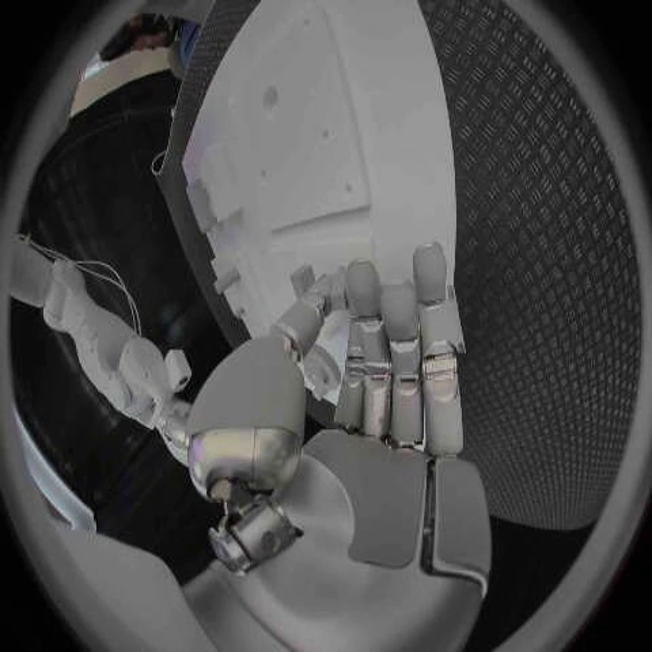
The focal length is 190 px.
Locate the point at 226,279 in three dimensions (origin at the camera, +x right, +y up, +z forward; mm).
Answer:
(-138, 50, 223)

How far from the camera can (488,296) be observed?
0.087 m

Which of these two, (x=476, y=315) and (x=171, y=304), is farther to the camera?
(x=171, y=304)

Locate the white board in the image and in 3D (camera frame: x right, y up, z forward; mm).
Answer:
(292, 122), at (-24, 108, 93)

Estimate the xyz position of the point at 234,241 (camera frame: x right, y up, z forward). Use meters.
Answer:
(-0.130, 0.094, 0.225)

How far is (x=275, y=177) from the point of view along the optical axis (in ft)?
0.409

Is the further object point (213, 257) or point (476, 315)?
point (213, 257)

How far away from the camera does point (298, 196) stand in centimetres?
12.2

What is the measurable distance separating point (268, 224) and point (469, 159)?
0.519 ft

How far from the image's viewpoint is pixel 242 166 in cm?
14.5

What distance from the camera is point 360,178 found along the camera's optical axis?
0.300 feet

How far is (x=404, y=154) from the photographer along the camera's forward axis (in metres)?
0.078

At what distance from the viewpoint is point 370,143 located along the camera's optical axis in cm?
8.4

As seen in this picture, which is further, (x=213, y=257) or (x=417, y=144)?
(x=213, y=257)

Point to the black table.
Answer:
(537, 245)

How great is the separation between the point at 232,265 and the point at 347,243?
0.193 metres

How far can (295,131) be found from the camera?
9.5 cm

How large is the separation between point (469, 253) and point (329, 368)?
0.557 ft

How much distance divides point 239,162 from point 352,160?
0.129 metres
